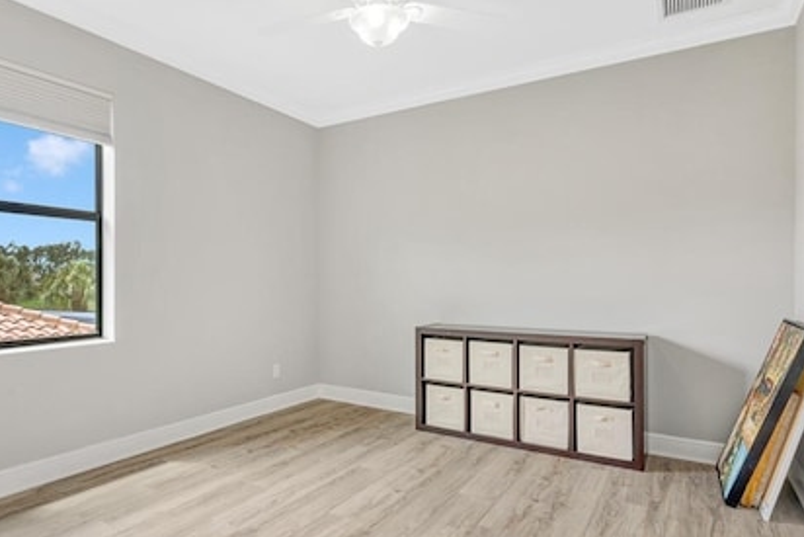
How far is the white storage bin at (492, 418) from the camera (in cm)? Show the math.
Opposite edges: (492, 391), (492, 438)
True size ≈ 31.7 cm
Size in the image = 438 - 391 = 47 px
Focal length ≈ 540 px
Distance from the camera = focal length × true size / size in the image = 540 × 31.7 / 47 = 364.2 cm
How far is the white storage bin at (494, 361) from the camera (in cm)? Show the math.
Opposite edges: (491, 341), (491, 388)
True size ≈ 32.0 cm
Size in the image = 388 - 341 = 47 px
Distance from the camera = focal length × true size / size in the image = 540 × 32.0 / 47 = 367.7 cm
